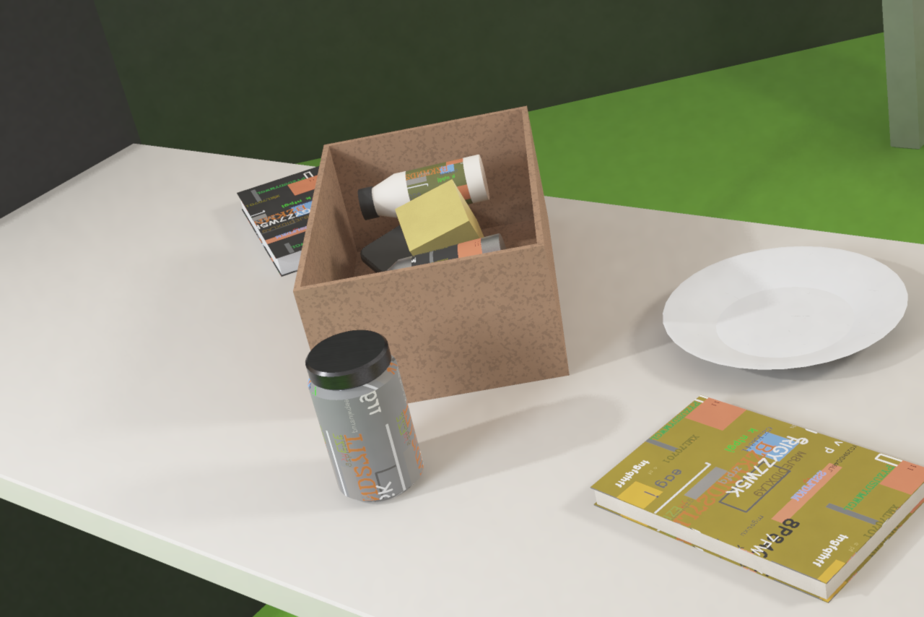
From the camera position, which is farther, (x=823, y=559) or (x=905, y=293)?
(x=905, y=293)

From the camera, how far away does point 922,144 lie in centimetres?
309.5

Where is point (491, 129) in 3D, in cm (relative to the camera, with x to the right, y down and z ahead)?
(2.9, -17.2, 135.6)

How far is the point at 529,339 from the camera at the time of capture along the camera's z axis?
1128 millimetres

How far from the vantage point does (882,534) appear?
0.90 m

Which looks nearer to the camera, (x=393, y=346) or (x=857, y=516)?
(x=857, y=516)

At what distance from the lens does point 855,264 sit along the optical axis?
1.17m

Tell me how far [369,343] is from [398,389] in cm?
3.9

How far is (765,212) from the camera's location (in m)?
2.98

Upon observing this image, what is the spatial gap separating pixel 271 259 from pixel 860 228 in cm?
171.5

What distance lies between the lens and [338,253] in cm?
131.2

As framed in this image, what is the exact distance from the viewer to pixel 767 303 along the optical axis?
1171 millimetres

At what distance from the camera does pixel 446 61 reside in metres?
3.67

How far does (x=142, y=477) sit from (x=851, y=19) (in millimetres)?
3012

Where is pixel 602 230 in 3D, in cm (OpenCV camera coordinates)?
(13.5, -7.5, 135.8)

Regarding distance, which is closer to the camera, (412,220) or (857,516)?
(857,516)

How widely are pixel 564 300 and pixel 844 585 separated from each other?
44.8cm
